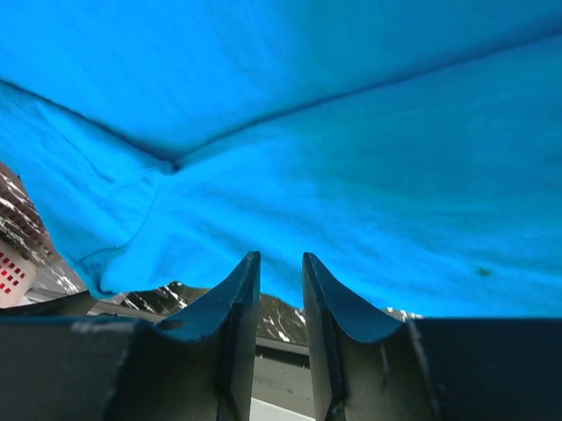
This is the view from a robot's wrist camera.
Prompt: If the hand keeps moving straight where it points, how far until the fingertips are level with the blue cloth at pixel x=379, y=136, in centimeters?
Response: about 2.8 centimeters

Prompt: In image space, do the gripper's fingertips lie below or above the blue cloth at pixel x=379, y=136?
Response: below

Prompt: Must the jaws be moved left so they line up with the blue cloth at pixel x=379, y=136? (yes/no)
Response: no

